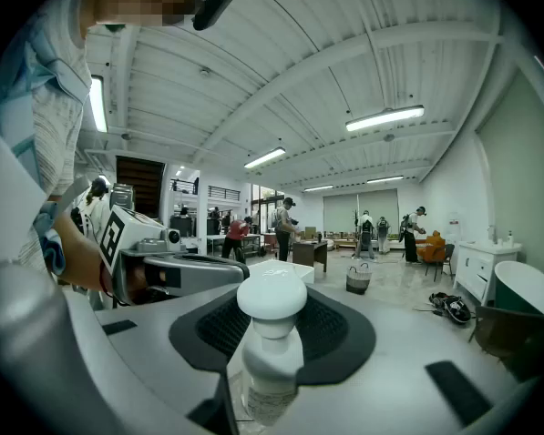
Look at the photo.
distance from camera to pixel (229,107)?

174.4 cm

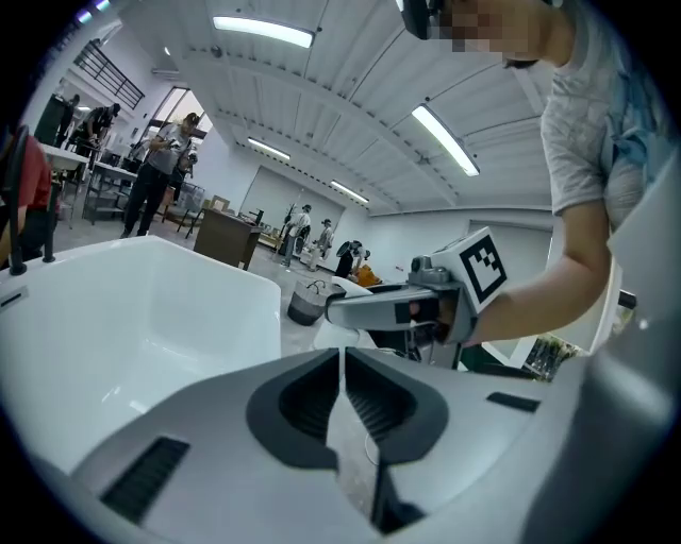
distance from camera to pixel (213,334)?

65.8 cm

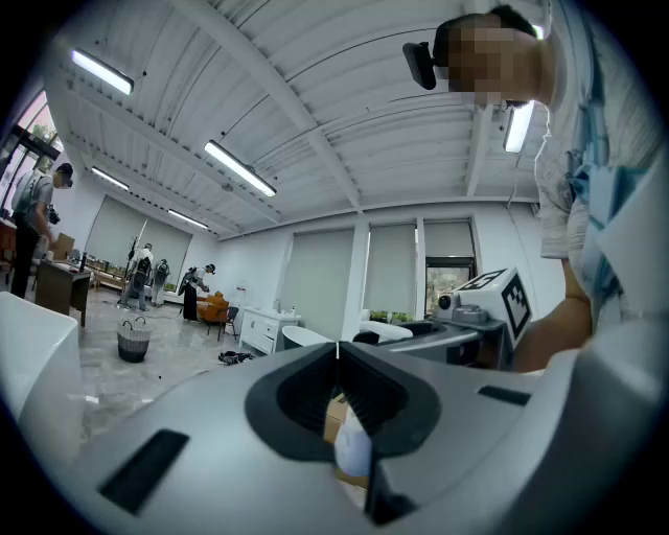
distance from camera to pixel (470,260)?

192.3 cm

